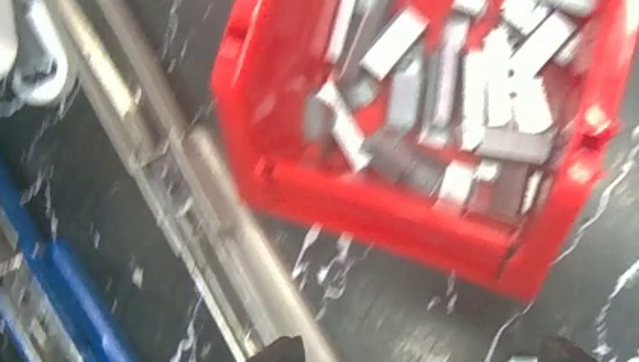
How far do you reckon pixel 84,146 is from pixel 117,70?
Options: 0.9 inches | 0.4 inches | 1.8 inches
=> 1.8 inches
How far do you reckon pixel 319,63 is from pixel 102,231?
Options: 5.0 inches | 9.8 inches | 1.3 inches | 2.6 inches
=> 5.0 inches
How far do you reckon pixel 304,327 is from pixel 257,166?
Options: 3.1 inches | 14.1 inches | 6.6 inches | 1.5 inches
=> 3.1 inches
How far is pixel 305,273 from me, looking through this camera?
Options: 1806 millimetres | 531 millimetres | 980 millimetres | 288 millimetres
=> 288 millimetres
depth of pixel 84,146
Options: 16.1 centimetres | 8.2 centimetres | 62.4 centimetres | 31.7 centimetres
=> 31.7 centimetres
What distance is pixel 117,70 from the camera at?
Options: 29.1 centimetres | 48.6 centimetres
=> 29.1 centimetres
